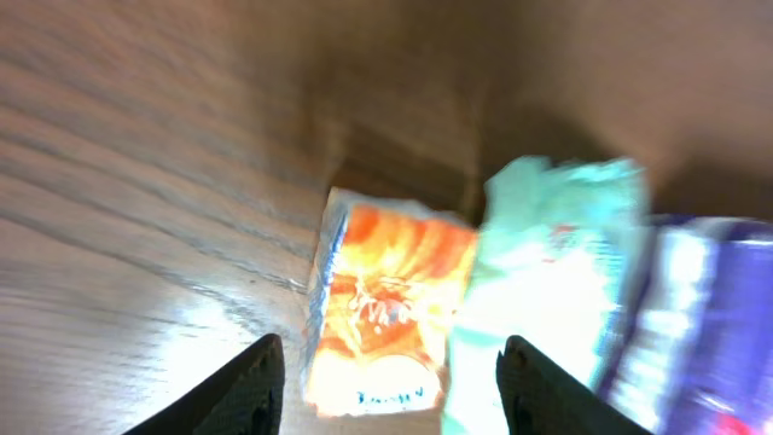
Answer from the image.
**Alignment to the small orange packet located at 395,249, two components please: lateral and vertical. (Unit: centimeters)**
0.3 cm right; 0.9 cm up

**Teleop check — nudging the hand 7 cm forward, would it still be short of the small orange packet located at 395,249?
Options: No | Yes**
No

